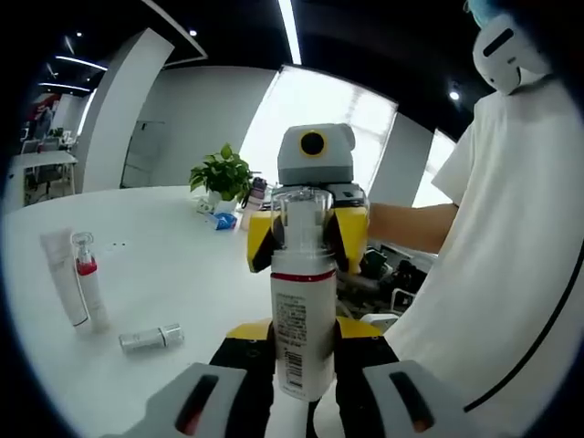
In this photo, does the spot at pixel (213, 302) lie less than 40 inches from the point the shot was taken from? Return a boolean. true
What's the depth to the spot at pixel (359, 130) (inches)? around 86.3 inches
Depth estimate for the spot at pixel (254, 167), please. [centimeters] around 229.9 centimeters
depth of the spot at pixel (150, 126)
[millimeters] around 2101 millimeters
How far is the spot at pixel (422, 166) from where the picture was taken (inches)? around 88.3 inches
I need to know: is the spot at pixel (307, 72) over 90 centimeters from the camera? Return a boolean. true
